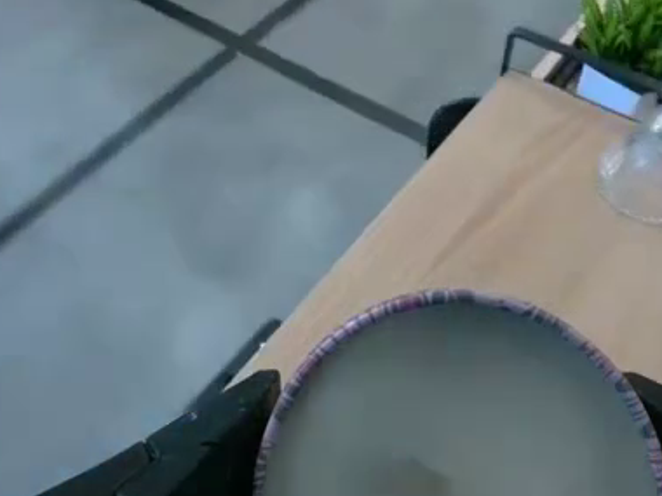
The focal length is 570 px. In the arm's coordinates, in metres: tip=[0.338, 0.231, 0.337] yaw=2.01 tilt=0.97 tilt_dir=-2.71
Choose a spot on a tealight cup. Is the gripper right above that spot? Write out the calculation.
Tealight cup: pixel (455, 463)
Where the gripper would land: (447, 410)
Gap right in the picture ~ -0.002 m
Gap up in the picture ~ -0.018 m
Picture right, in the arm's axes = (cos(yaw), sin(yaw)) = (cos(2.01), sin(2.01)) = (-0.425, 0.905)
Picture up, in the arm's axes = (-sin(yaw), cos(yaw)) = (-0.905, -0.425)
Move = gap right * picture right + gap up * picture up = -0.002 * (-0.425, 0.905) + (-0.018) * (-0.905, -0.425) = (0.017, 0.006) m
Goal = tip + move = (0.338, 0.231) + (0.017, 0.006) = (0.355, 0.237) m
Distance to move = sqrt(0.017**2 + 0.006**2) = 0.018 m
Lined up (within 0.02 m)? 0.018 < 0.02, so yes
